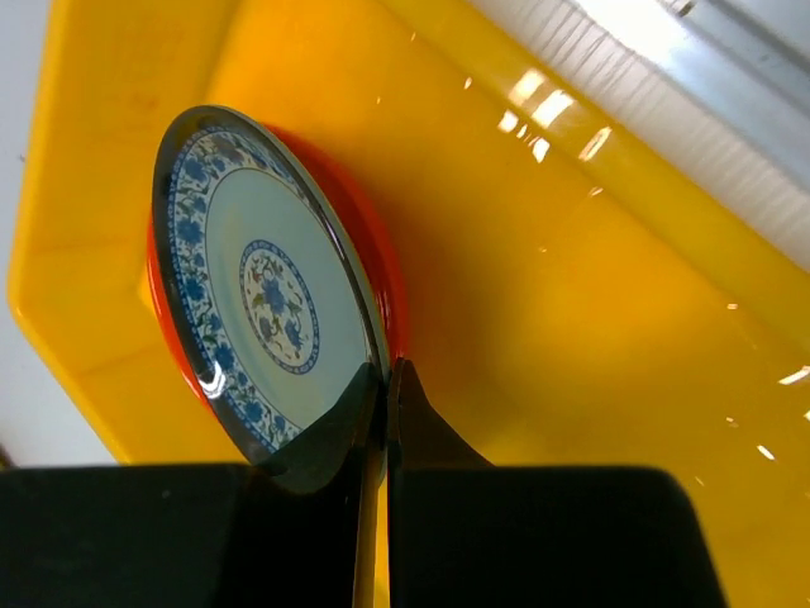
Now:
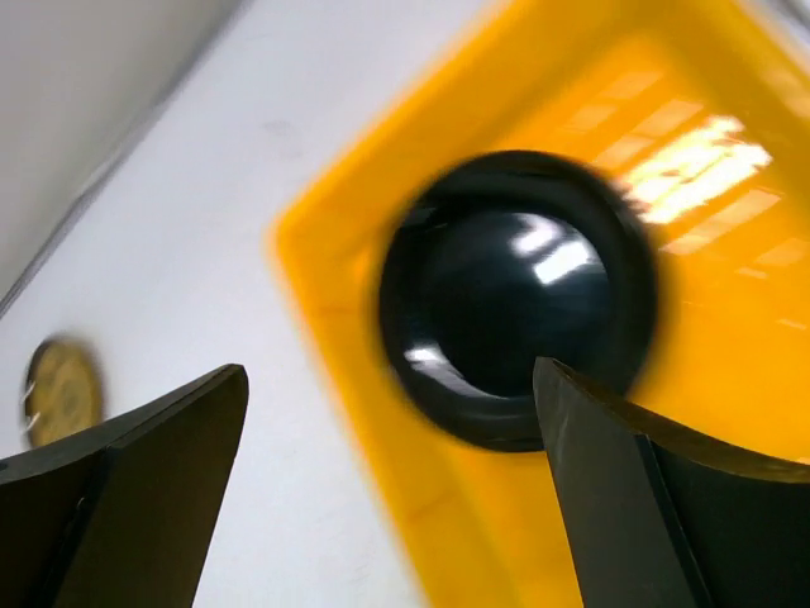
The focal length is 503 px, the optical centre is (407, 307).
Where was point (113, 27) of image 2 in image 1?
out of view
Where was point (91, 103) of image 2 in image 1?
out of view
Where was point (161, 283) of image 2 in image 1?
[20, 347]
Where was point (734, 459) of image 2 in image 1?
on the gripper
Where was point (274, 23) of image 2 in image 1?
out of view
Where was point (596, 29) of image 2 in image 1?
out of view
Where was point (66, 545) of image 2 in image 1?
on the gripper
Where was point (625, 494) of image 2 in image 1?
on the gripper
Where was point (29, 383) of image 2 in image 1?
out of view
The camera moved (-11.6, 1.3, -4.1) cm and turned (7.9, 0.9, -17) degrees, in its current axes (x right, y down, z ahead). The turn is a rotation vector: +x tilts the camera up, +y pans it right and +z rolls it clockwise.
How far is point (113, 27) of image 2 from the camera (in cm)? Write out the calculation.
Match in image 1: out of view, so can't triangulate
Depth by eye ~ 41.5 cm
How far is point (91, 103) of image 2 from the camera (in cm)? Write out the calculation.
Match in image 1: out of view, so can't triangulate
Depth by eye ~ 46.5 cm
